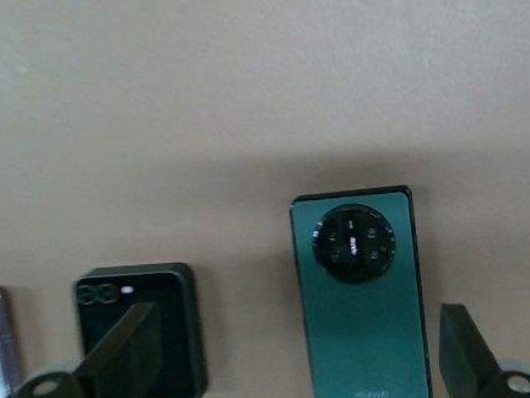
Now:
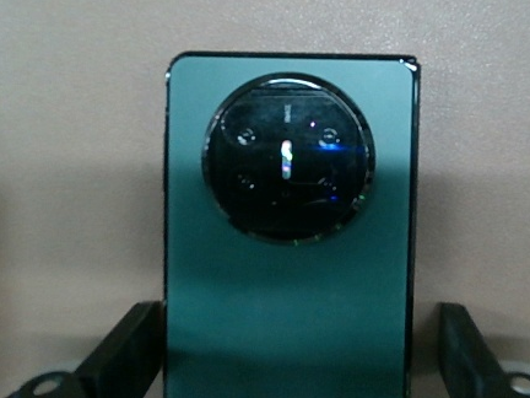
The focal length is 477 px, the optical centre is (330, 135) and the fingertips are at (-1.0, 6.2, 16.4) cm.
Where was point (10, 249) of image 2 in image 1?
[222, 302]
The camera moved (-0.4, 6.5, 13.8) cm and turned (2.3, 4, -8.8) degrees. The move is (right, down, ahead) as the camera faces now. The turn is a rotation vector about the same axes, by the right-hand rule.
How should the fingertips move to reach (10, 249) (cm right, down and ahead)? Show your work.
Same point in image 1: (222, 302)
Lens distortion: small
Without the rotation = (222, 302) rotated by (-2.3, -4, 8.8) degrees = (158, 306)
Parallax in x = 158 − 10 = 148 px
Pixels from centre = 158 − 330 = -172 px
Depth = (focal length × move right − pixels from centre × move ahead) / parallax = (477 × (-0.4) − (-172) × 13.8) / 148 = (-190.8 − (-2373.6)) / 148 = 2182.8 / 148 = 14.7 cm
Right of the camera ≈ -10.0 cm
Down from the camera ≈ 3.6 cm
From the fingertips = (right, down, depth) − fingertips = (-10.0, 3.6, 14.7) − (-1.0, 6.2, 16.4) = (-9.0, -2.6, -1.7) cm
Between the fingers? no
